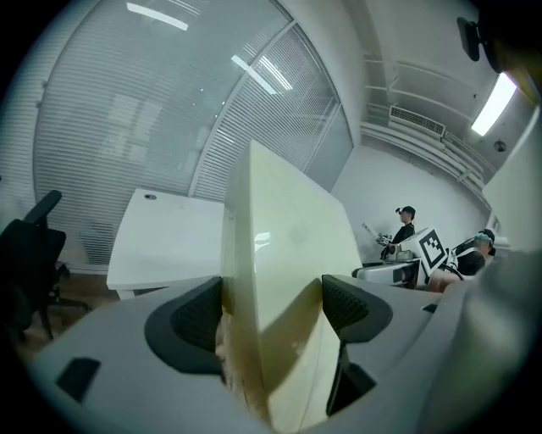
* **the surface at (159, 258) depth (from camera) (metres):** 0.3
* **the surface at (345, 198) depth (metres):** 2.0
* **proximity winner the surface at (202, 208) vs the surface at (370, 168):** surface at (202, 208)
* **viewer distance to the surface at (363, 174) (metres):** 1.9
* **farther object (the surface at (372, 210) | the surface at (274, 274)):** surface at (372, 210)
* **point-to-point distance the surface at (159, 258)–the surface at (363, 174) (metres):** 2.6
